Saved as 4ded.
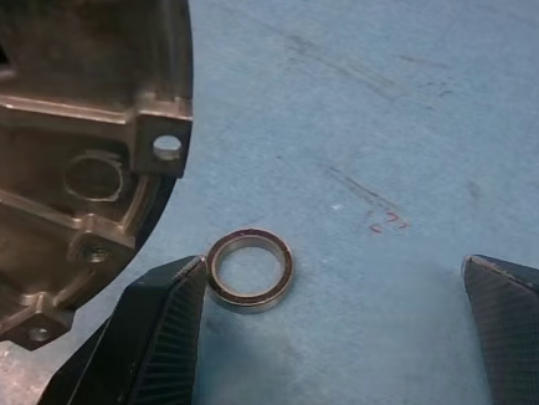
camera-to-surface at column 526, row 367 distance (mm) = 78
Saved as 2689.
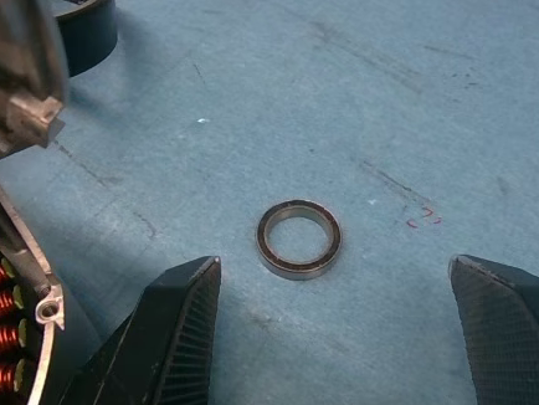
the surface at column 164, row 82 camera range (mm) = 162
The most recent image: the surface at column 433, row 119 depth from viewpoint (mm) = 154
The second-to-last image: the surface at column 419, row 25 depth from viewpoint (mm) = 191
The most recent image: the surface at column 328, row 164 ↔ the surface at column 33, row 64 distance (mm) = 89
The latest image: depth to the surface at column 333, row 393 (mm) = 103
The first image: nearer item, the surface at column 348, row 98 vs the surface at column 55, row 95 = surface at column 55, row 95
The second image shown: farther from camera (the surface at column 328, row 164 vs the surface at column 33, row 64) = surface at column 328, row 164
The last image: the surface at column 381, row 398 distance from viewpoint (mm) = 102
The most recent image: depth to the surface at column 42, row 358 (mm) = 76
